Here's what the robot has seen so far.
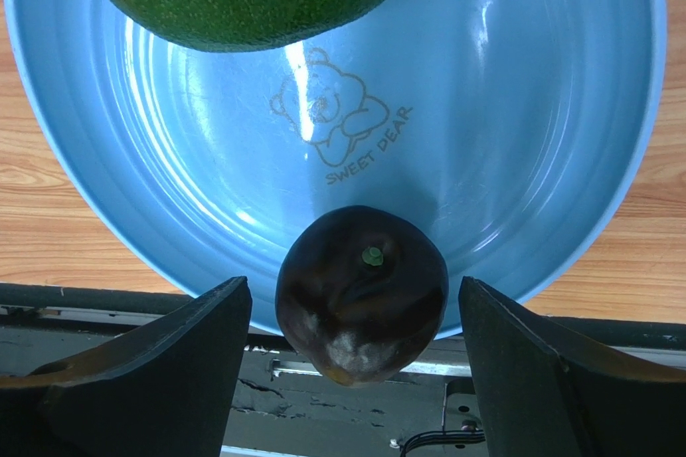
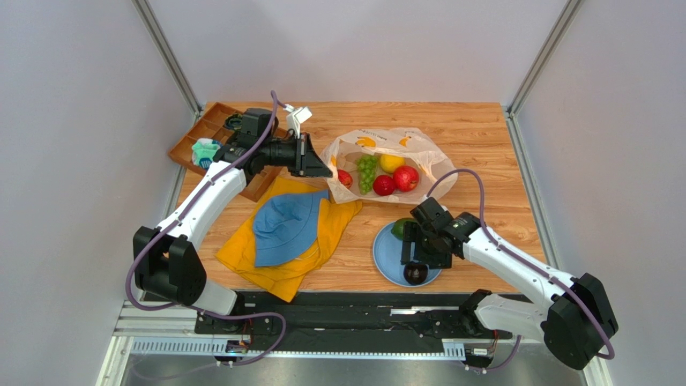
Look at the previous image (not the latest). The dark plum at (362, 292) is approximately 0.060 m in width.
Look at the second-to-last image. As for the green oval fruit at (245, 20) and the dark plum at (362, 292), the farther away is the dark plum.
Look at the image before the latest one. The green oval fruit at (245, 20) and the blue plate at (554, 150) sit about 0.106 m from each other.
